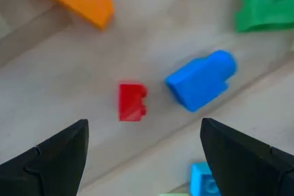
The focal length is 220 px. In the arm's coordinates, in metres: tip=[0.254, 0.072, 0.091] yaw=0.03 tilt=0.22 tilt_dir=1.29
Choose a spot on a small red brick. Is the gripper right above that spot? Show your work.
Small red brick: pixel (131, 102)
Going straight down, the gripper lands at: (133, 98)
Offset right in the image: about -0.002 m
Offset up in the image: about -0.004 m
Image right, in the arm's axes = (cos(yaw), sin(yaw)) = (cos(0.03), sin(0.03)) = (1.000, 0.030)
Image up, in the arm's axes = (-sin(yaw), cos(yaw)) = (-0.030, 1.000)
Move = offset right * image right + offset up * image up = -0.002 * (1.000, 0.030) + (-0.004) * (-0.030, 1.000) = (-0.002, -0.004) m
New position = tip + move = (0.254, 0.072) + (-0.002, -0.004) = (0.252, 0.068) m
Length of the move = sqrt((-0.002)^2 + (-0.004)^2) = 0.004 m
Lined up (within 0.02 m)? 0.004 < 0.02, so yes
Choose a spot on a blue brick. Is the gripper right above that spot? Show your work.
Blue brick: pixel (200, 81)
Going straight down, the gripper lands at: (133, 98)
Offset right in the image: about 0.056 m
Offset up in the image: about 0.014 m
Image right, in the arm's axes = (cos(yaw), sin(yaw)) = (cos(0.03), sin(0.03)) = (1.000, 0.030)
Image up, in the arm's axes = (-sin(yaw), cos(yaw)) = (-0.030, 1.000)
Move = offset right * image right + offset up * image up = 0.056 * (1.000, 0.030) + 0.014 * (-0.030, 1.000) = (0.056, 0.016) m
New position = tip + move = (0.254, 0.072) + (0.056, 0.016) = (0.310, 0.088) m
Length of the move = sqrt(0.056^2 + 0.016^2) = 0.058 m
Lined up (within 0.02 m)? 0.058 >= 0.02, so no
